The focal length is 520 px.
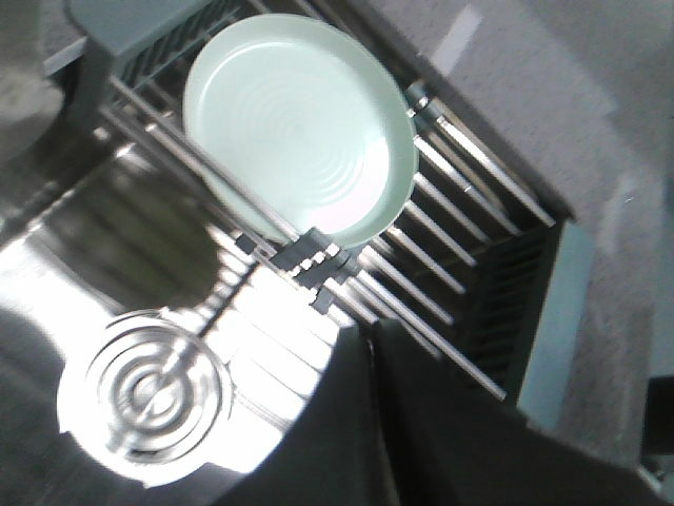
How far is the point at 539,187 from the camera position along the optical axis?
1.526 ft

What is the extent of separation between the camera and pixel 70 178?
407 mm

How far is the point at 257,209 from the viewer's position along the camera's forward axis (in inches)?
13.09

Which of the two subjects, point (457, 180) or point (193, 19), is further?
point (457, 180)

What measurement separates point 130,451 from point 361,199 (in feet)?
0.869

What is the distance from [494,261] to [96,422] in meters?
0.359

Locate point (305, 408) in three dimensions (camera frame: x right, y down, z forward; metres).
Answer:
(-0.003, 0.027, 0.080)

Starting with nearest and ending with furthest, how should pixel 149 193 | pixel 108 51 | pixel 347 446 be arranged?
pixel 347 446 < pixel 108 51 < pixel 149 193

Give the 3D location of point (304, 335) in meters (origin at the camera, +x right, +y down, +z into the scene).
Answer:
(-0.018, 0.099, 0.482)

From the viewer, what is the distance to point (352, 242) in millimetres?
380

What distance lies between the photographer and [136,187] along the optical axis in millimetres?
441

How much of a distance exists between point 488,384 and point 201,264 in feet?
0.827

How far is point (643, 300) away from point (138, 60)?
0.500m

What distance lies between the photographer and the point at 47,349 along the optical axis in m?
0.392

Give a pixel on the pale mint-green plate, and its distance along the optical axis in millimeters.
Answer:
[297, 125], 401 millimeters

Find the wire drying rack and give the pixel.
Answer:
(463,242)

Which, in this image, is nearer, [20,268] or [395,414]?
[395,414]

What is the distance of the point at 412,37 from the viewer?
0.437 metres

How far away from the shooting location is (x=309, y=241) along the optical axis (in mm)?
329
